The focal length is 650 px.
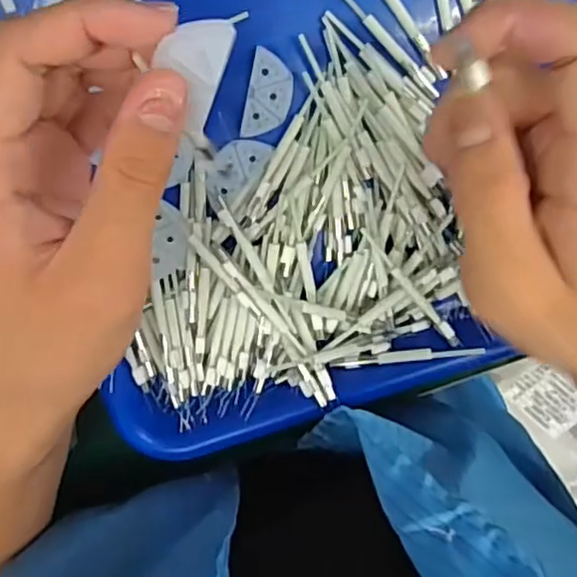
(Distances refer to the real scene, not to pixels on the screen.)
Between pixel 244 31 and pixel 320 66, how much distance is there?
37 mm

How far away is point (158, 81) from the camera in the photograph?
0.169 meters

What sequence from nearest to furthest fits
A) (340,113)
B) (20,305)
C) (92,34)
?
(92,34) → (20,305) → (340,113)

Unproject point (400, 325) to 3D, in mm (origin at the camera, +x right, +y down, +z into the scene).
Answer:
(52, 16, 322)

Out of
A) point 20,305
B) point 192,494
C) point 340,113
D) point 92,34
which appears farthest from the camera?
point 192,494

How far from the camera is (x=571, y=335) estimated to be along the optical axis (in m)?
0.221

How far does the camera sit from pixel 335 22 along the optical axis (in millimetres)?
279

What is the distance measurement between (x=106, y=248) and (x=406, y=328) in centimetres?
18.4

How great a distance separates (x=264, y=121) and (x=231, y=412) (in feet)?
0.450

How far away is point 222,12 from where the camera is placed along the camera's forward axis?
27.3 centimetres

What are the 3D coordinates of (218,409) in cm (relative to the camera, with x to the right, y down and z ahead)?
(-3.4, 5.5, 31.7)

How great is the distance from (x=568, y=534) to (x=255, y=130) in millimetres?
198

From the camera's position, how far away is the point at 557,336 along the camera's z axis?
0.725 feet

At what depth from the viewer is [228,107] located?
28.4 centimetres

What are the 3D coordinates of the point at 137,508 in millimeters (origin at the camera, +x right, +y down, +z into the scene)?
(-69, 97, 304)

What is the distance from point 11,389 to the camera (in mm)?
212

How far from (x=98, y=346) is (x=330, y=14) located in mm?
180

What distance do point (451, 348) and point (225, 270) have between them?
0.358ft

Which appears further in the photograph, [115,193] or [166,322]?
[166,322]

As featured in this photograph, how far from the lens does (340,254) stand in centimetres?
30.4

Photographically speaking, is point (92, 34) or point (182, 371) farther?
point (182, 371)

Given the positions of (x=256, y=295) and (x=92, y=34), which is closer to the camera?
(x=92, y=34)

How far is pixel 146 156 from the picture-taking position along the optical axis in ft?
0.574
